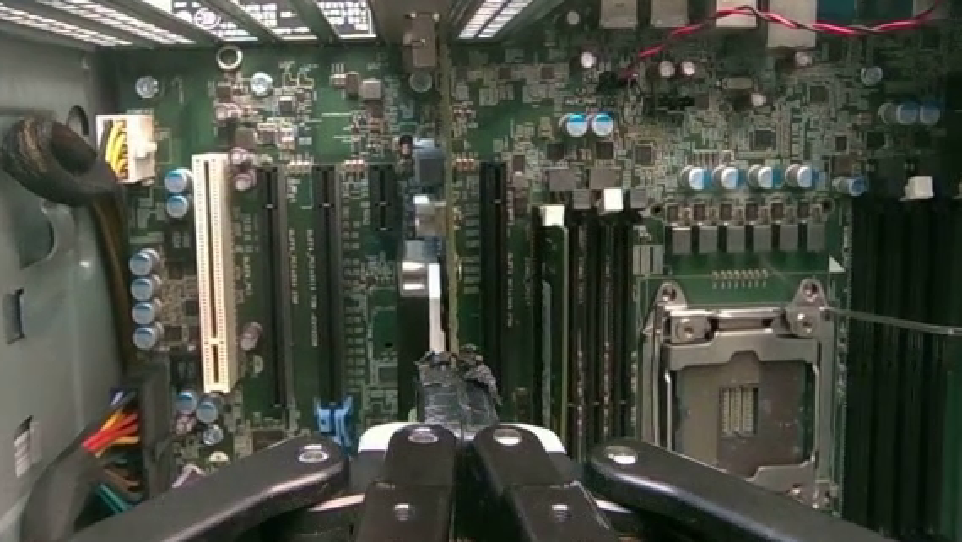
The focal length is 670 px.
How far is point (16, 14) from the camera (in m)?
0.163
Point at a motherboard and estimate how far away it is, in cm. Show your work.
Position in the image: (618, 227)
Edge pixels: (130, 218), (951, 282)
Apparent size = √((951 − 130)² + (282 − 218)²) = 823 px
Actual size ≈ 31.4 cm
Distance = focal length × actual size ÷ apparent size = 670 × 31.4 ÷ 823 = 25.6 cm
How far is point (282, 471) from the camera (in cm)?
9.5
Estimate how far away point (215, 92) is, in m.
0.243
